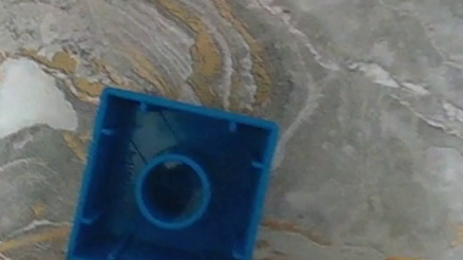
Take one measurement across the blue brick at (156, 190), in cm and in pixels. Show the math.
Physical span ≈ 3.1 cm
Opposite edges: (87, 175), (262, 214)
Apparent span = √((262 − 87)² + (214 − 175)²) = 179 px
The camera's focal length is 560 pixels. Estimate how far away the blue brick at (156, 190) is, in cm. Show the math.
Depth = focal length × physical span ÷ apparent span = 560 × 3.1 ÷ 179 = 9.7 cm
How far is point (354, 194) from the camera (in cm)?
11.8
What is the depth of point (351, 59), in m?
0.120
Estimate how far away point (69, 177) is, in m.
0.122
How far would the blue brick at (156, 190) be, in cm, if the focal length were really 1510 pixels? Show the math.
Depth = focal length × physical span ÷ apparent span = 1510 × 3.1 ÷ 179 = 26.2 cm
